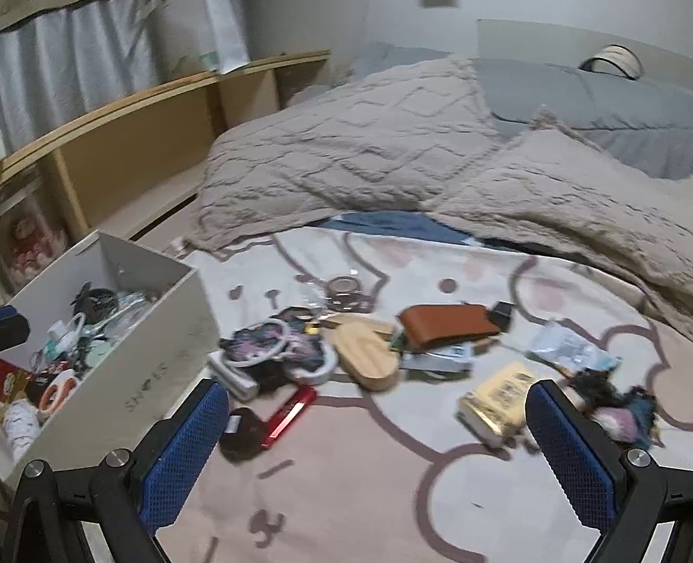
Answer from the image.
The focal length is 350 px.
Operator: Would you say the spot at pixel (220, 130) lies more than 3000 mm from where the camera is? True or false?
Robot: False.
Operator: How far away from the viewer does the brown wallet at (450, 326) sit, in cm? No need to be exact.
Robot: 34 cm.
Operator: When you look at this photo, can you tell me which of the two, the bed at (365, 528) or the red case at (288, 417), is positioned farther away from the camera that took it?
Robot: The red case.
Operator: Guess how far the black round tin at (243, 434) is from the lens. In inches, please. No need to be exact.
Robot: 11 in.
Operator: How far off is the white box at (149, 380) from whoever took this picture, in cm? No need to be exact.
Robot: 31 cm.
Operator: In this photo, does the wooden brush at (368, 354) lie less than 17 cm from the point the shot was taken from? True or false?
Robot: False.
